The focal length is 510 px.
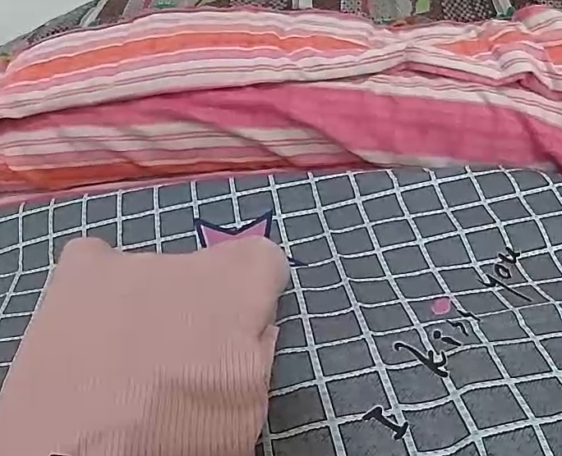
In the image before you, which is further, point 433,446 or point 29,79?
point 29,79

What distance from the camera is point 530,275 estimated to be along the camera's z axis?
1.414 feet

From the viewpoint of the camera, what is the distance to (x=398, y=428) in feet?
0.946

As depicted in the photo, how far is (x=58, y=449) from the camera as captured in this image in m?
0.239

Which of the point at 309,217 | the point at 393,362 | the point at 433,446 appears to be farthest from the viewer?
the point at 309,217

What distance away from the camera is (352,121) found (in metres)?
0.563

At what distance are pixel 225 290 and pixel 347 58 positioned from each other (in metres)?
0.337

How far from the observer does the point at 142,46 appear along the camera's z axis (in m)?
0.595

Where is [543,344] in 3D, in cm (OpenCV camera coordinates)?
(19.9, 8.1, 34.1)

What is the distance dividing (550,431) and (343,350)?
158 mm

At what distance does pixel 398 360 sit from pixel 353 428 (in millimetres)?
70

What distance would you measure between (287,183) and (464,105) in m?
0.221

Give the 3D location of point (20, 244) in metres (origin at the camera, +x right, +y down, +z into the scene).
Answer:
(-0.302, 0.009, 0.536)

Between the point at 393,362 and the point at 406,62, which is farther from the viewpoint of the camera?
the point at 406,62

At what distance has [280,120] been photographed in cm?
57.3

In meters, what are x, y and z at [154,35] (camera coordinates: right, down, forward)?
(-0.158, -0.250, 0.602)

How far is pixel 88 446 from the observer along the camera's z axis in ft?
0.785

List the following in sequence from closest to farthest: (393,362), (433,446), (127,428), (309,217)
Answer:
(127,428), (433,446), (393,362), (309,217)

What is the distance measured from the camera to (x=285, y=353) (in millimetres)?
365

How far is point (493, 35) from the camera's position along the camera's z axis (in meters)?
0.569

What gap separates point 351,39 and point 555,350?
0.436 meters

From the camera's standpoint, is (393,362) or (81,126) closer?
(393,362)

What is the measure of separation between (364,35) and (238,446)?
53.2 cm
